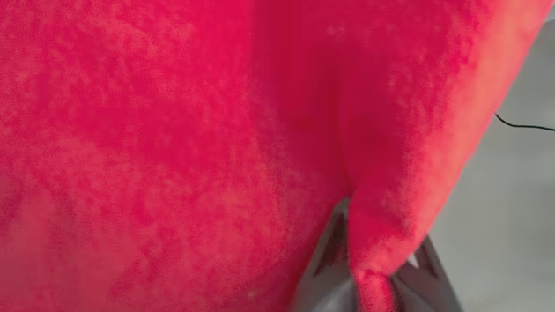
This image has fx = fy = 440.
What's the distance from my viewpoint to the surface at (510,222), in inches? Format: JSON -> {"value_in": 36}
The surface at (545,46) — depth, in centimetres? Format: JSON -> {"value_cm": 105}
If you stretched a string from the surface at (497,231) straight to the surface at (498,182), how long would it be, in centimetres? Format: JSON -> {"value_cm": 11}
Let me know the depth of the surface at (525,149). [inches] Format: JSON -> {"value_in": 39}
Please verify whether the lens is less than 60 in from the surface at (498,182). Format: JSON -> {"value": true}
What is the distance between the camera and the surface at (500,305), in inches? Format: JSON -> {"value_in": 35}
